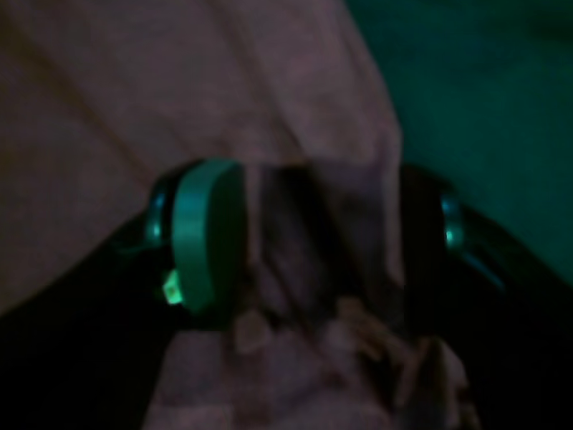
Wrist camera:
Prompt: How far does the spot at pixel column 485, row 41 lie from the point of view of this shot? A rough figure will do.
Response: around 12 cm

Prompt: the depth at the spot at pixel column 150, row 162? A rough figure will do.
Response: around 11 cm

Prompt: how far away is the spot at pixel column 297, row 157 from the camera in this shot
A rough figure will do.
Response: around 11 cm

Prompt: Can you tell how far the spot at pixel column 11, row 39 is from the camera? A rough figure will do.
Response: around 11 cm

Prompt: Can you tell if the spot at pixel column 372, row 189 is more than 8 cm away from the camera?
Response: yes

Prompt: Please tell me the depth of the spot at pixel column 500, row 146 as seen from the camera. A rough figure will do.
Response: around 12 cm

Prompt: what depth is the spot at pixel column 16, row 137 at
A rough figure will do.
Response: around 11 cm

